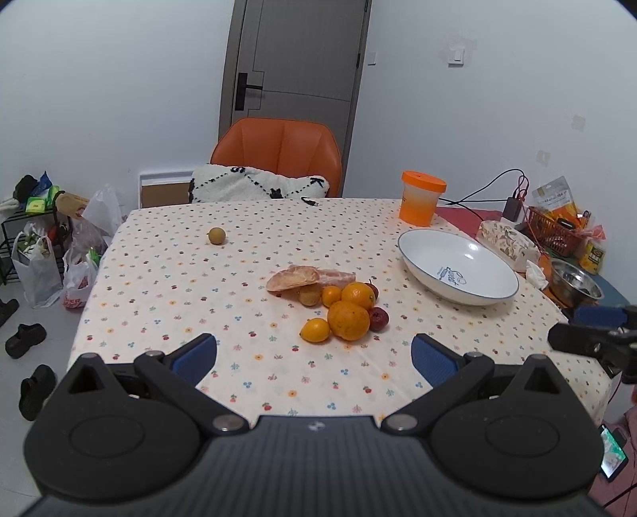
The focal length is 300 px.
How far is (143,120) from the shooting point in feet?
4.373

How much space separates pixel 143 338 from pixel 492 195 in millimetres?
1218

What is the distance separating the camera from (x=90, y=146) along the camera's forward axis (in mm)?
1246

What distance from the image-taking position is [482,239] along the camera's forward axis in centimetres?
58.9

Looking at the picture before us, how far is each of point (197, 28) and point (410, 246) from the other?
169.5 cm

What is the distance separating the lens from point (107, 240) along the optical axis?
53.59 inches

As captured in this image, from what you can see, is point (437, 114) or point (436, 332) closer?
point (436, 332)

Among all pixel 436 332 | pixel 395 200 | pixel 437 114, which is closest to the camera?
pixel 436 332

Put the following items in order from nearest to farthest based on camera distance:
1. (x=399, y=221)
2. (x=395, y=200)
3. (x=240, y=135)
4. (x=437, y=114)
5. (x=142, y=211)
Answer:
1. (x=142, y=211)
2. (x=399, y=221)
3. (x=395, y=200)
4. (x=240, y=135)
5. (x=437, y=114)

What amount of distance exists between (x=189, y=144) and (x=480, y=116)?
5.034 ft

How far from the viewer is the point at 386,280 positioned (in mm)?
412

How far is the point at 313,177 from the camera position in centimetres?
99.9

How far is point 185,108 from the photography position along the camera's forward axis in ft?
4.628

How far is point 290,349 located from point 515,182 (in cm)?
107.3

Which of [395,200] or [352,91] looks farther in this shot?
[352,91]

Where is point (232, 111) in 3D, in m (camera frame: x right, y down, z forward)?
(-0.489, -0.908, 1.522)

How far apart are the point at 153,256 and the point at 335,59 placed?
71.06 inches

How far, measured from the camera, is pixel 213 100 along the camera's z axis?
4.765ft

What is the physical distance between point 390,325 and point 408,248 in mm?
174

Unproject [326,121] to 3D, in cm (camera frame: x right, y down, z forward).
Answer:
(6.6, -94.9, 178.7)

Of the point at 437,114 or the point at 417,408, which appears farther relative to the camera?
the point at 437,114

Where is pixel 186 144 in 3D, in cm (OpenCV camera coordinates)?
(-76.3, -71.8, 152.4)

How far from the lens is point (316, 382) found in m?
0.248
